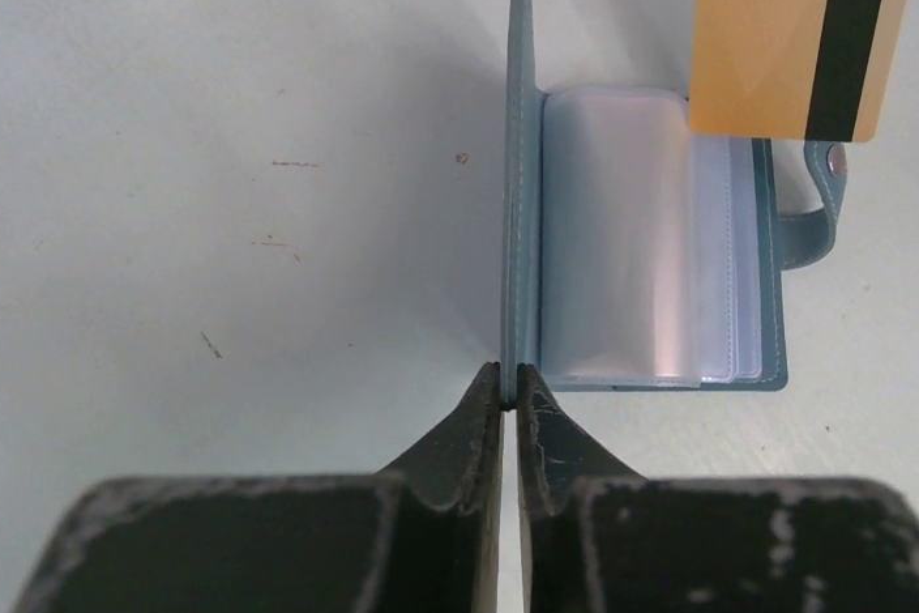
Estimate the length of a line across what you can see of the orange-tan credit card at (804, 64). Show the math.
Real span ≈ 5.2 cm
Edges: (694, 59), (889, 69)
Apparent span = √((889 − 694)² + (69 − 59)²) = 195 px
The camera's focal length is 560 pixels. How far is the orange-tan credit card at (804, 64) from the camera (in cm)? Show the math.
Depth = focal length × real span / apparent span = 560 × 5.2 / 195 = 14.9 cm
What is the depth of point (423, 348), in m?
0.189
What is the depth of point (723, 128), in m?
0.172
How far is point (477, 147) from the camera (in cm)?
19.9
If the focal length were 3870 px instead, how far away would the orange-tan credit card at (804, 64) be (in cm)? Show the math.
Depth = focal length × real span / apparent span = 3870 × 5.2 / 195 = 103.2 cm
